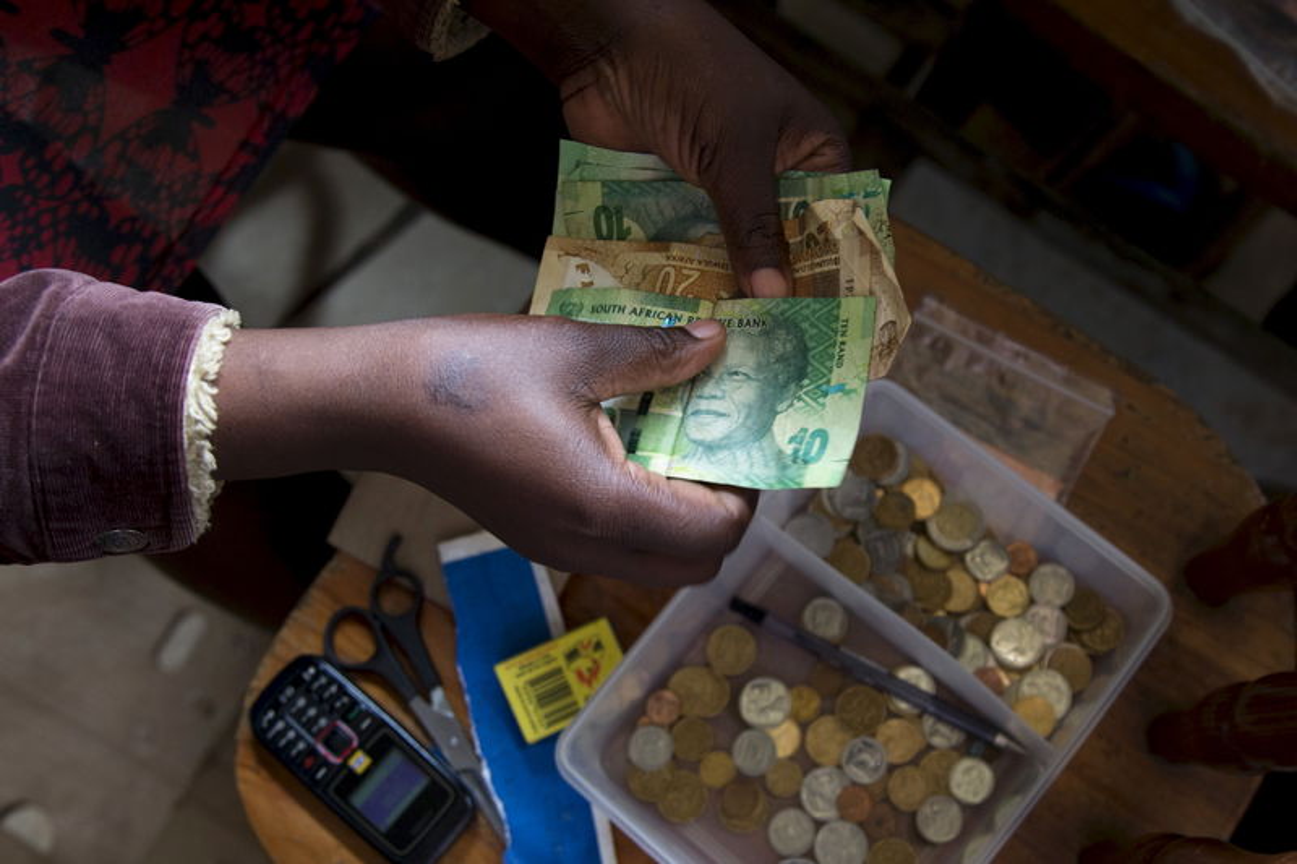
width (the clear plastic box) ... 6.3 inches.
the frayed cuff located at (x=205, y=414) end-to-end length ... 2.8 inches.
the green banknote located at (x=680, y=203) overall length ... 5.3 inches.
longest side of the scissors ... 4.6 inches.
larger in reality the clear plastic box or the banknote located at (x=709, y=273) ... The clear plastic box.
